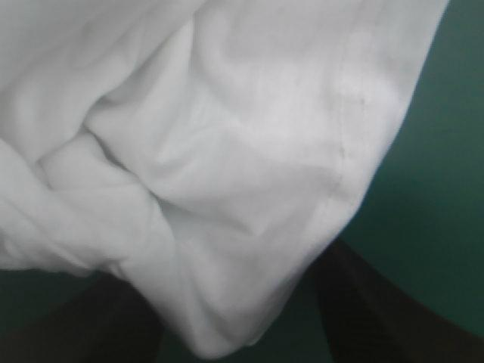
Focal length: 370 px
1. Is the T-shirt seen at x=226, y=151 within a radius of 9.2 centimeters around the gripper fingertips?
yes
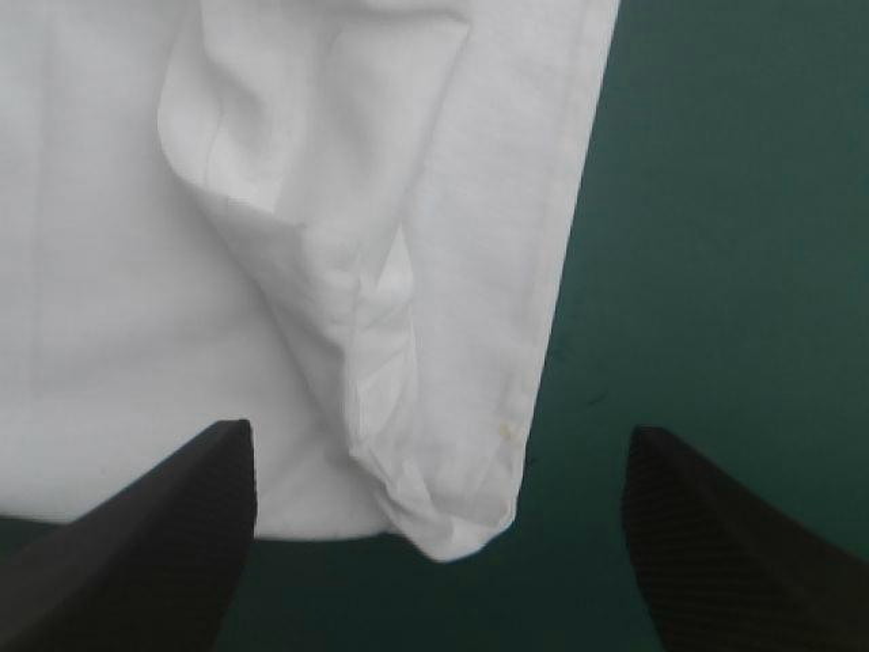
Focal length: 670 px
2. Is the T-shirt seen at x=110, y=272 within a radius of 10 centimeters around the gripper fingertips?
no
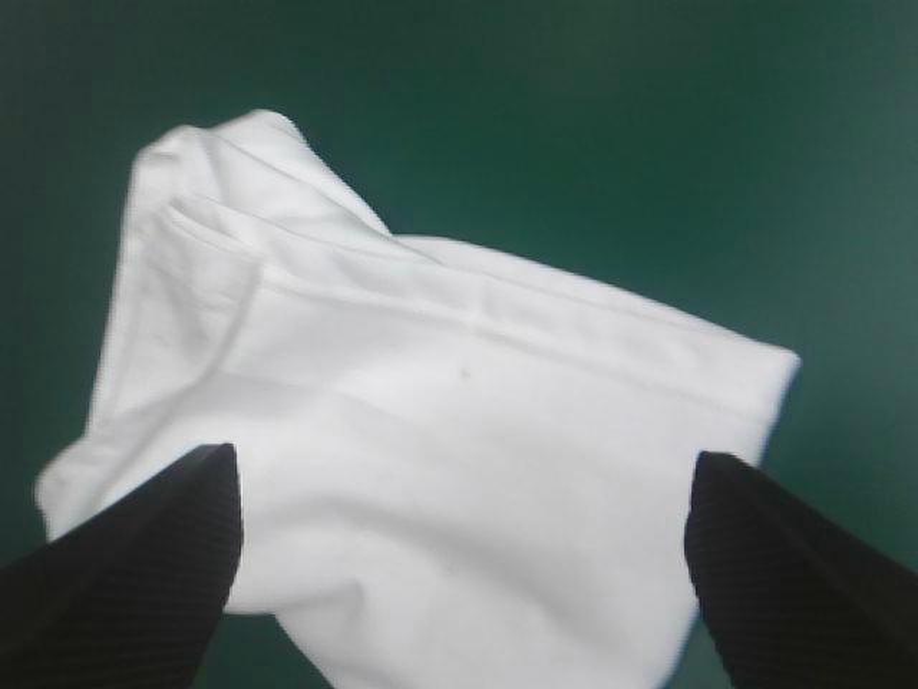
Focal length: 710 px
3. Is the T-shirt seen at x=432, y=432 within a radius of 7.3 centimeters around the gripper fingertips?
no
